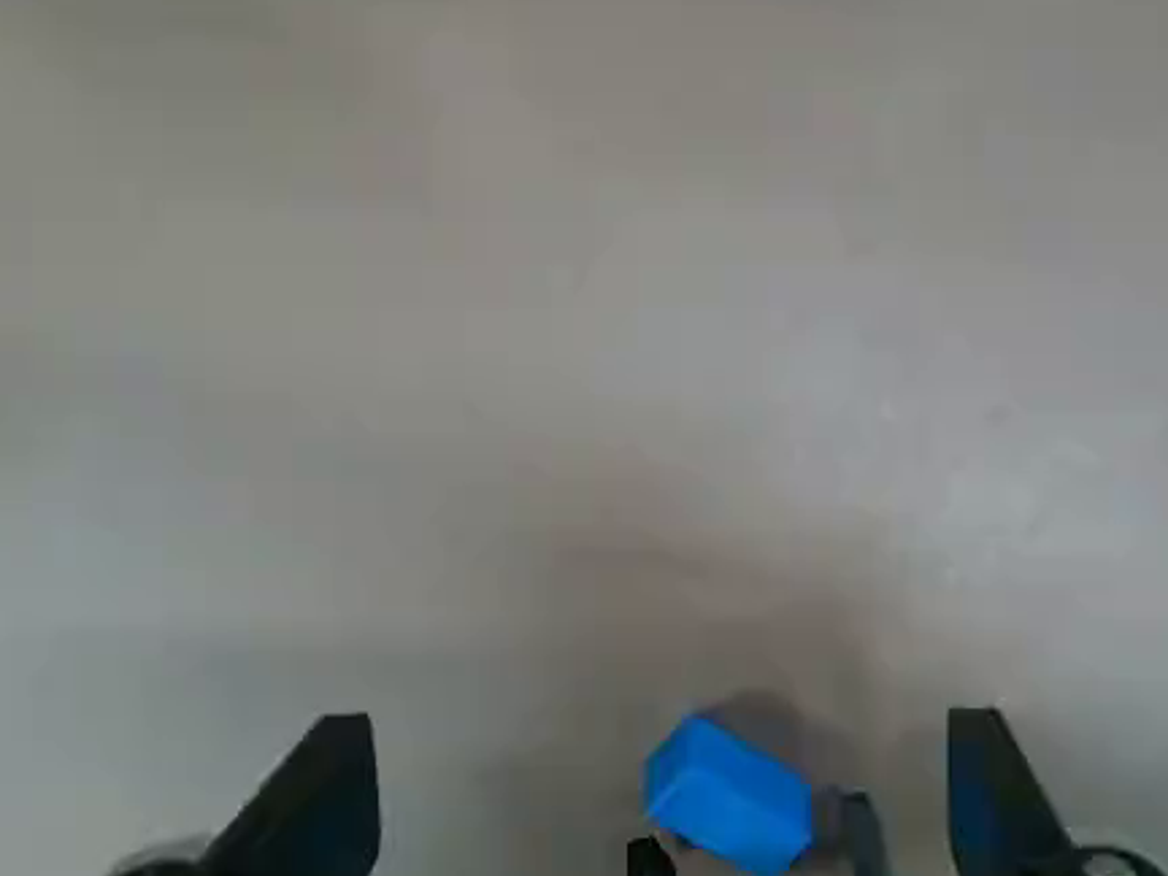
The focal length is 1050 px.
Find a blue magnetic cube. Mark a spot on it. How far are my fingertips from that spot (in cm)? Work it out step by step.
Where the fingertips would meet: at (670, 723), depth ~ 15.6 cm
Blue magnetic cube: at (720, 796), depth ~ 24.7 cm
Ahead = object depth - fingertip depth = 24.7 - 15.6 = 9.1 cm
Right of the fingertips ~ 0.7 cm
Down from the fingertips ~ 5.0 cm
Total distance = sqrt(ahead**2 + right**2 + down**2) = sqrt(9.1**2 + 0.7**2 + 5.0**2) = 10.4 cm
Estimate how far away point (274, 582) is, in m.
0.26
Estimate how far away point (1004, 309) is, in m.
0.24
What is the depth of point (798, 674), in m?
0.27
